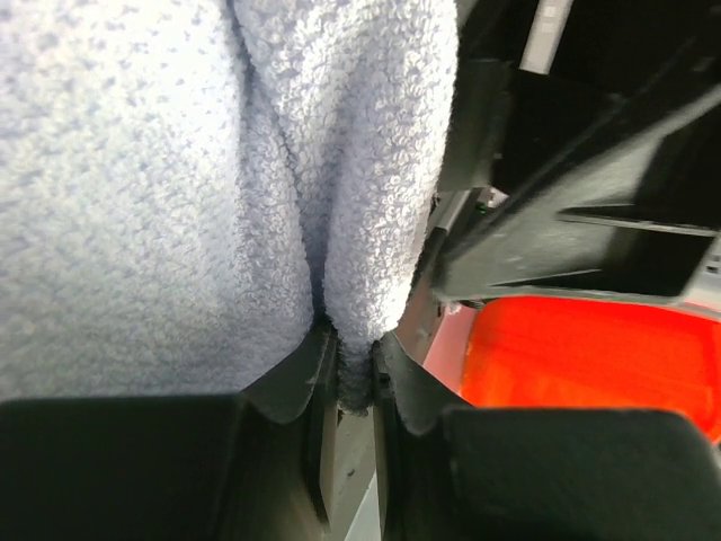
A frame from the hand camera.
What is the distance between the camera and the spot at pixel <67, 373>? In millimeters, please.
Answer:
Looks like 89 mm.
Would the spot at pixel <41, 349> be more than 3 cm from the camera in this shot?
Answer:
Yes
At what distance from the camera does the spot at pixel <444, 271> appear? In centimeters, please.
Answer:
Roughly 11.1 cm from the viewpoint.
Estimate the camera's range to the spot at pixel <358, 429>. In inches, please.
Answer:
11.4 in or so.
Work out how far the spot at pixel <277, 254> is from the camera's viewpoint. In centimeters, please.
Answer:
It's roughly 12.5 cm from the lens.
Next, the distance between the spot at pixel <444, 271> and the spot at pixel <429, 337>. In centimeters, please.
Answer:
It's about 33.0 cm.
